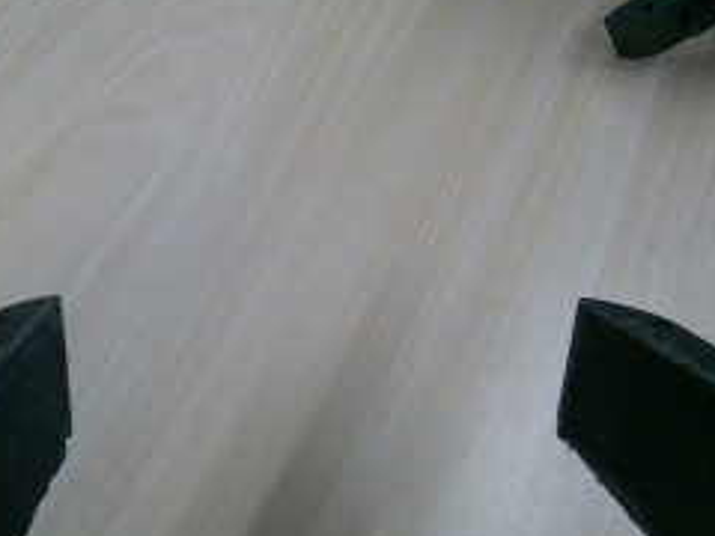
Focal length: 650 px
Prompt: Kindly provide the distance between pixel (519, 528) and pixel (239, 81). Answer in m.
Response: Roughly 0.146m

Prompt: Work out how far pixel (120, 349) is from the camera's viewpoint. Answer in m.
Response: Roughly 0.153m

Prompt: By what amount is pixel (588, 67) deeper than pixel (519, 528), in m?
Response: Roughly 0.076m

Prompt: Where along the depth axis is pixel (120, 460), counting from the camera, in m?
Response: Roughly 0.142m

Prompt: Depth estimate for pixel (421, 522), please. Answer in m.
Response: Roughly 0.150m

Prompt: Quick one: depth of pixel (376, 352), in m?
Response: Roughly 0.167m

